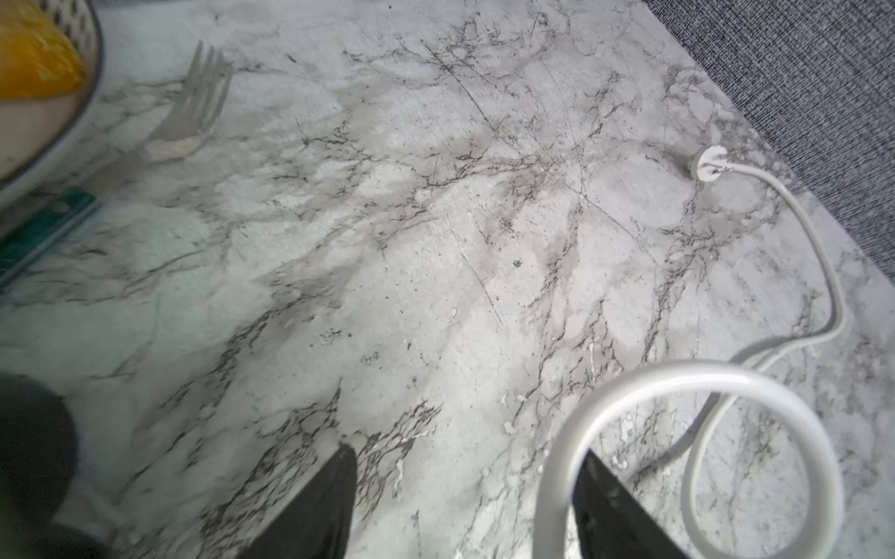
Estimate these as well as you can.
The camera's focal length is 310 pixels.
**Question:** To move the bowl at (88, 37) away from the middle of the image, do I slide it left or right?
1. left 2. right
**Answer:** 1

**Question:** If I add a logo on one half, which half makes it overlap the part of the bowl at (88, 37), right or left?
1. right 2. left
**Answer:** 2

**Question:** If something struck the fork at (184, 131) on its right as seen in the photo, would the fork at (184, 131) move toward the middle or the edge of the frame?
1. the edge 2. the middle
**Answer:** 1

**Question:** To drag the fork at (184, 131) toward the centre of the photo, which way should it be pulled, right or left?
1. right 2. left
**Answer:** 1

